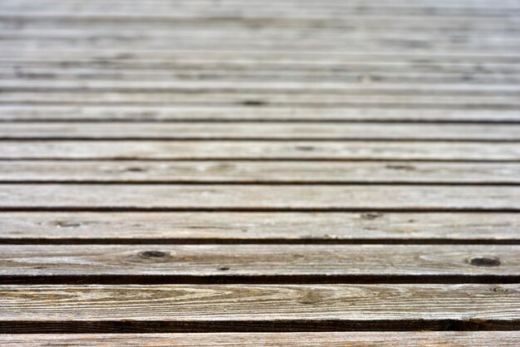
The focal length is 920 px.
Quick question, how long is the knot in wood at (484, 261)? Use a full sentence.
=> Taking its longest dimension, the knot in wood at (484, 261) measures about 2.6 cm.
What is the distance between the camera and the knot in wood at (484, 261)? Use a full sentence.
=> The camera's distance to the knot in wood at (484, 261) comes out to 77.9 cm.
